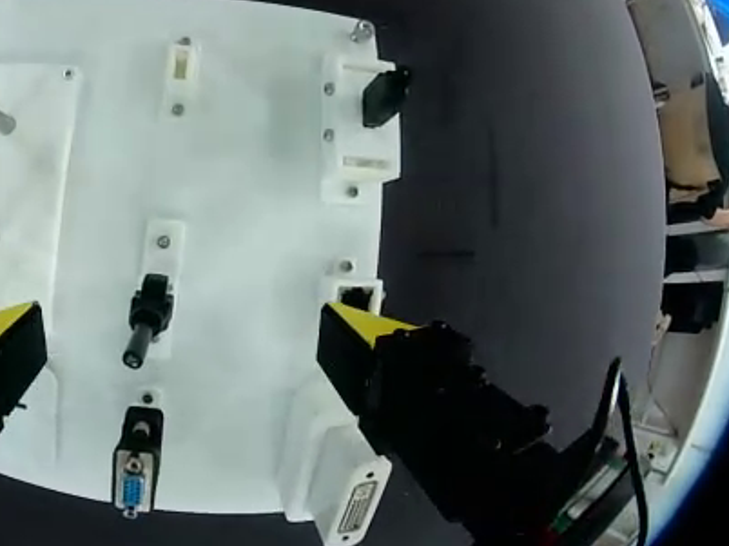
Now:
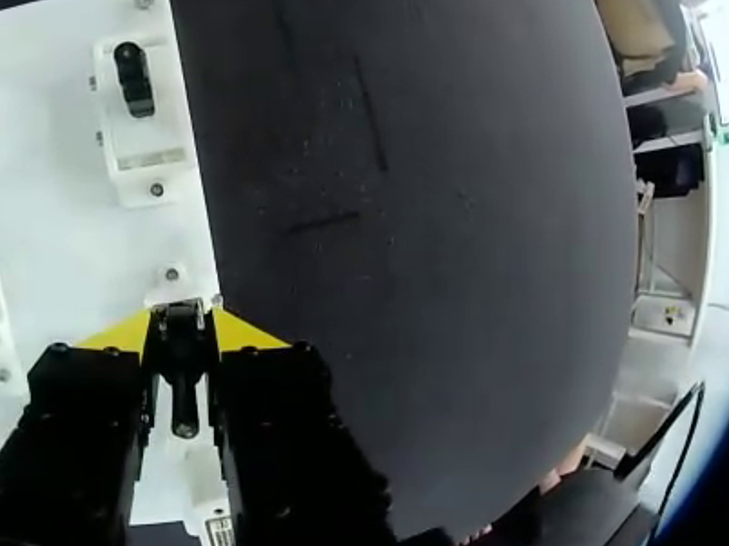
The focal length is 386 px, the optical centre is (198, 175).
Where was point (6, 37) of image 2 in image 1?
[234, 24]
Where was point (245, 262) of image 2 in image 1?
[391, 271]
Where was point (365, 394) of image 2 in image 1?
hidden
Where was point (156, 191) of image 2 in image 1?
[352, 193]
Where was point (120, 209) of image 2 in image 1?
[316, 201]
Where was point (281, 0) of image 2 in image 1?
[446, 68]
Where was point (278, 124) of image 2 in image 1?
[433, 166]
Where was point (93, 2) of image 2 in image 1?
[317, 22]
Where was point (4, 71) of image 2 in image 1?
[230, 53]
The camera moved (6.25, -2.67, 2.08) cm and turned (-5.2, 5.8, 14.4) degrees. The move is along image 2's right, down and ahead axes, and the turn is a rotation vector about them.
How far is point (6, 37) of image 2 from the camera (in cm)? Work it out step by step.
In image 1: (234, 24)
Lens distortion: too large to triangulate
Depth by eye ~ 14.3 cm
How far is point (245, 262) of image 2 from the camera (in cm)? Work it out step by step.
In image 1: (391, 271)
Lens distortion: too large to triangulate
Depth by eye ~ 15.3 cm
